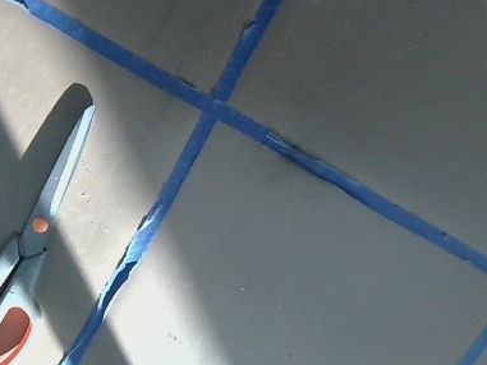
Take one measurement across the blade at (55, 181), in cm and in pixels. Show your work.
Real span ≈ 9.6 cm
Edge pixels: (27, 255), (84, 110)
Apparent span = √((84 − 27)² + (255 − 110)²) = 156 px
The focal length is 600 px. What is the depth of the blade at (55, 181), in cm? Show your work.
Distance from the camera = focal length × real span ÷ apparent span = 600 × 9.6 ÷ 156 = 36.9 cm
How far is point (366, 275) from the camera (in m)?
0.38
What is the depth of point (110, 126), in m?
0.35
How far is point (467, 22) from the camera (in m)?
0.34
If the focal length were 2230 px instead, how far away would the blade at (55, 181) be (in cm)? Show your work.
Distance from the camera = focal length × real span ÷ apparent span = 2230 × 9.6 ÷ 156 = 137.2 cm
